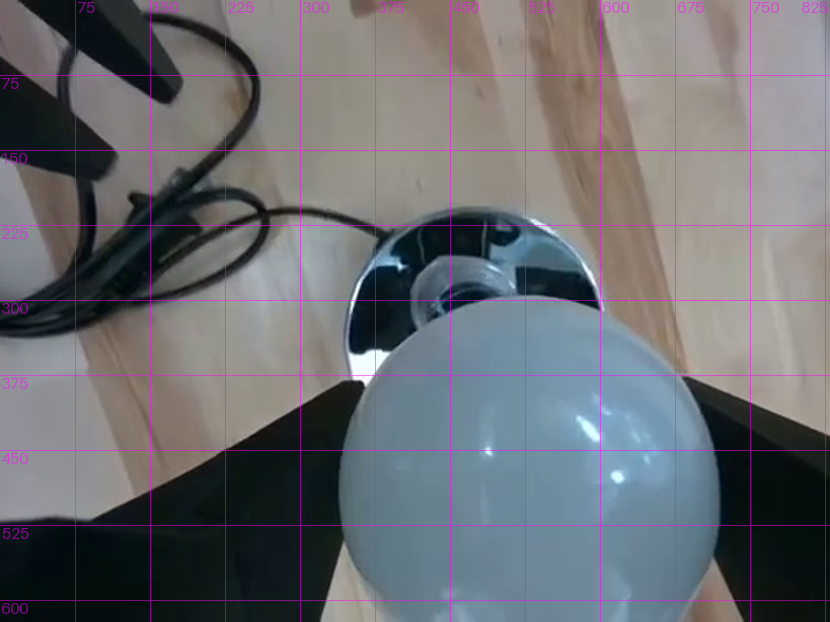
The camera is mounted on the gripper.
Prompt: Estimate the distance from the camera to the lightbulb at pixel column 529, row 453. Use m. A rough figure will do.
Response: 0.07 m

